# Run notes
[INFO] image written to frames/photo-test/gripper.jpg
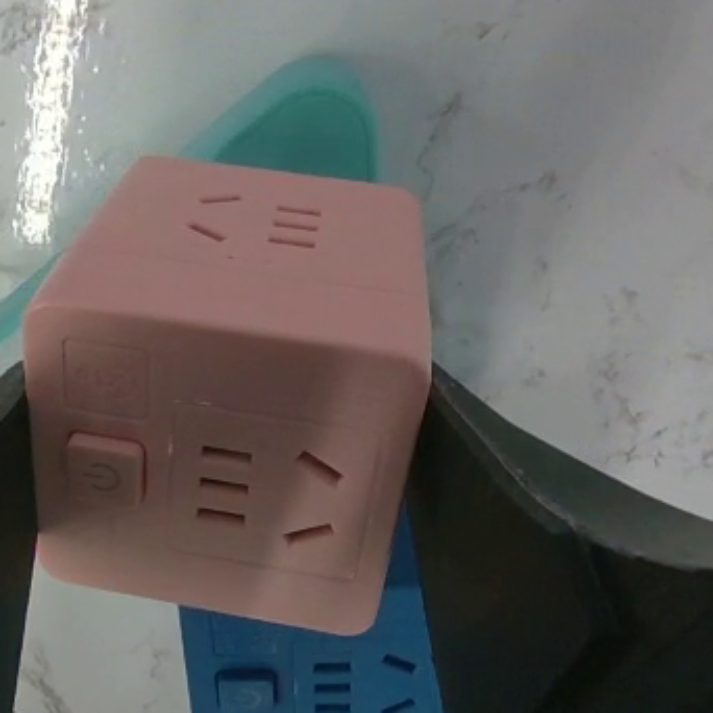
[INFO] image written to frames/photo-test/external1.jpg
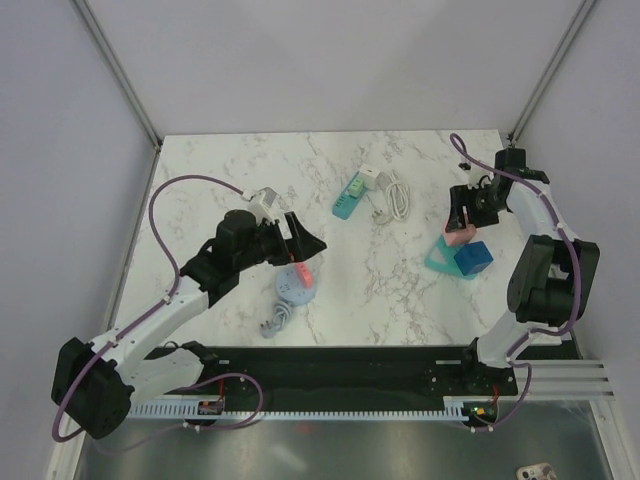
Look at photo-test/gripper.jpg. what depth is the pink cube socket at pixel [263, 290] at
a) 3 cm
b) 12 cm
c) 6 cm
b)
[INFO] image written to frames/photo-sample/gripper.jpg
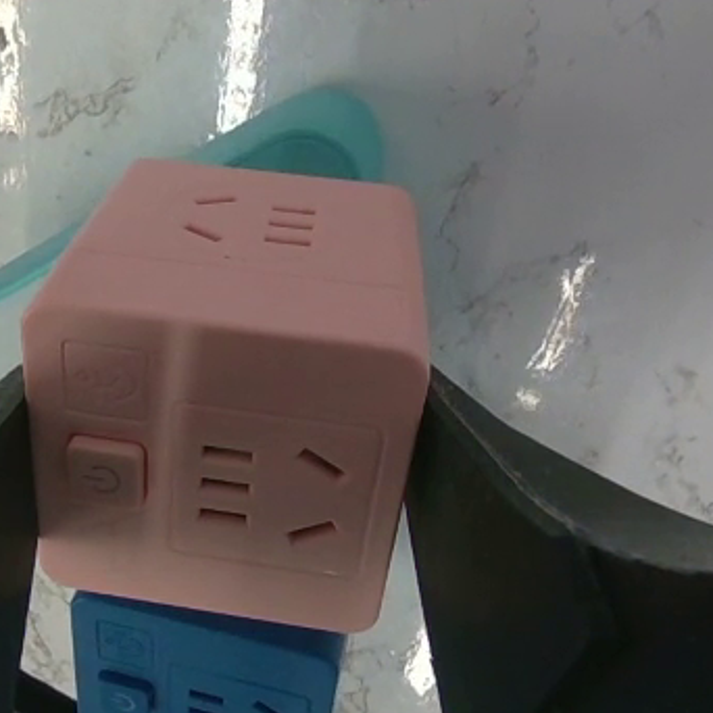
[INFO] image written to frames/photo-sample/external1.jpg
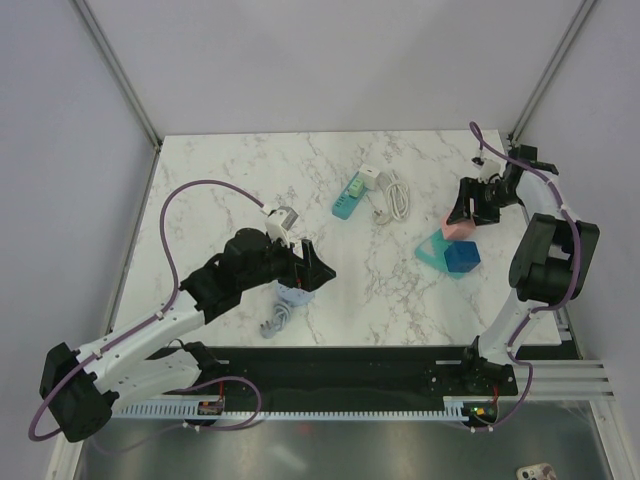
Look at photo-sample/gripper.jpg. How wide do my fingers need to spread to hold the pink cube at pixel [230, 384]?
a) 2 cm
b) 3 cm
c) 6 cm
c)
